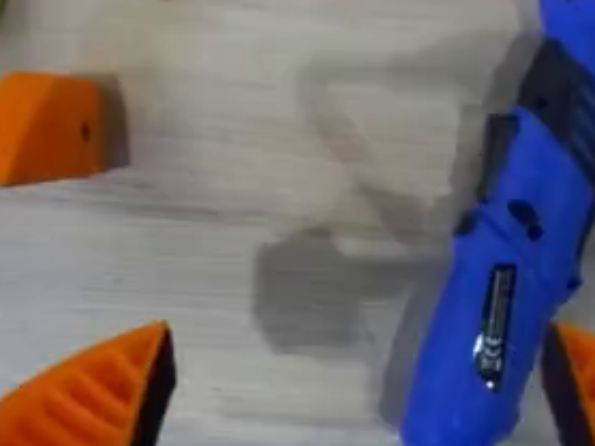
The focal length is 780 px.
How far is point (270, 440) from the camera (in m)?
0.367
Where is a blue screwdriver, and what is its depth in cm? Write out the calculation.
Pixel: (555, 138)
Edges: (453, 232), (580, 273)
Apparent size = sqrt((580 - 453)^2 + (273 - 232)^2) = 133 px
True size ≈ 5.2 cm
Depth = focal length * true size / apparent size = 780 * 5.2 / 133 = 30.5 cm
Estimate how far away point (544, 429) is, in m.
0.360
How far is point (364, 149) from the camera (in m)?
0.334
